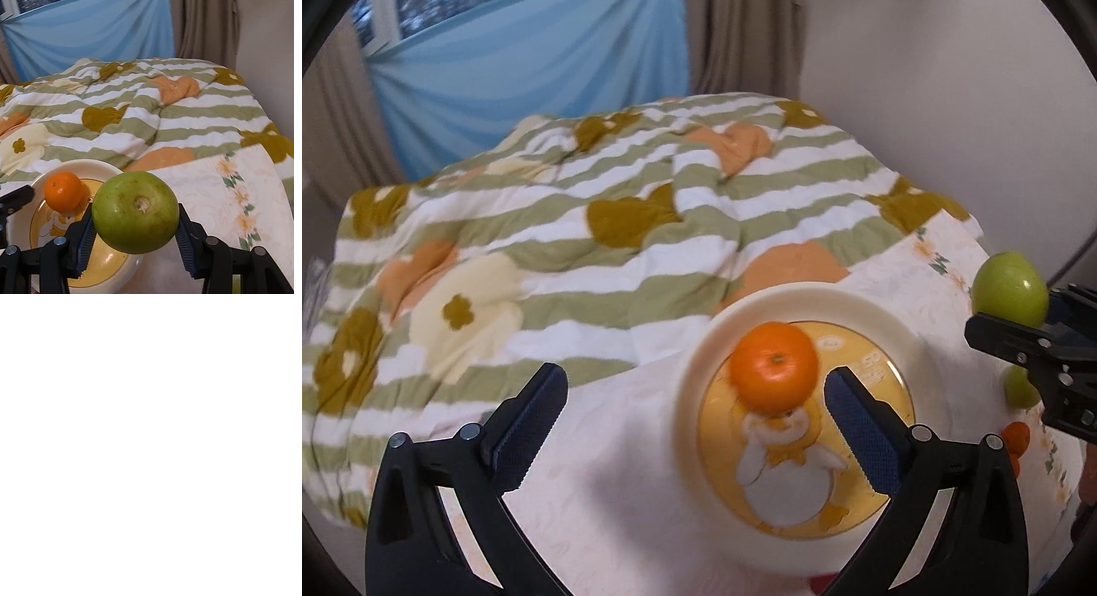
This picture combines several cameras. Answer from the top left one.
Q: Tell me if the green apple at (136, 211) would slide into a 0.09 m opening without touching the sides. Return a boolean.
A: True
